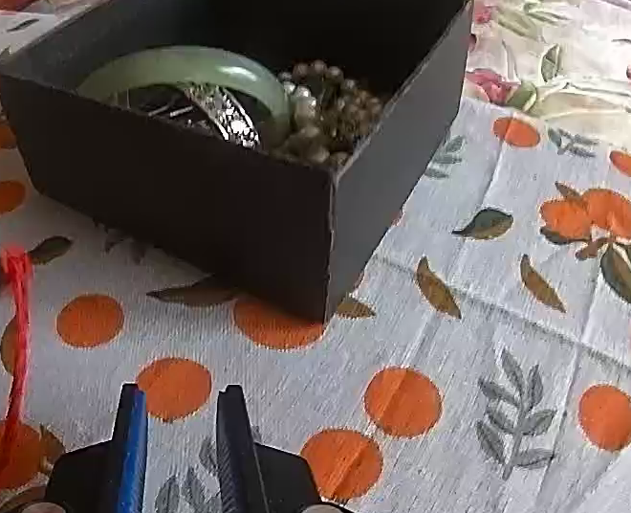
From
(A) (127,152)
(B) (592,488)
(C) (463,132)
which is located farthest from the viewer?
(C) (463,132)

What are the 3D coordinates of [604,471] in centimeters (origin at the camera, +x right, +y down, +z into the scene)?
(8.2, 5.6, 14.0)

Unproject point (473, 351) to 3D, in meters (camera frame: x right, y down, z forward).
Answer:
(0.047, 0.027, 0.166)

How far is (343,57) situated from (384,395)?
14.4 cm

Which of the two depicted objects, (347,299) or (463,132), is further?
(463,132)

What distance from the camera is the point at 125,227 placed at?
189 mm

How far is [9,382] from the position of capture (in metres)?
0.152

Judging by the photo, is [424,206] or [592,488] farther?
[424,206]

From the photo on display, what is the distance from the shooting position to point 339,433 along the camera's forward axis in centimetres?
14.8

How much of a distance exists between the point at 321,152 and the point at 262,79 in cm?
2.7

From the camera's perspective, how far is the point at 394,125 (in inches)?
6.07

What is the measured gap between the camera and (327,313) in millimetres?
165

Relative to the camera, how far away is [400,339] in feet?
0.552

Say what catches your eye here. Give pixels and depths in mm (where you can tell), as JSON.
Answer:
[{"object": "red cord", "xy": [18, 371]}, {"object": "green jade bangle", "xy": [185, 69]}, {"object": "orange-print cloth", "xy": [566, 379], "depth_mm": 160}, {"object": "silver bangle", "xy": [233, 118]}, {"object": "black open box", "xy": [233, 189], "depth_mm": 146}]

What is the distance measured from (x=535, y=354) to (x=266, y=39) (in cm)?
17.4

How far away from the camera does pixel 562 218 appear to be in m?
0.204

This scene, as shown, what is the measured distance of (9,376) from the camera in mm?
153

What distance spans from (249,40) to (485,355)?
17.3cm
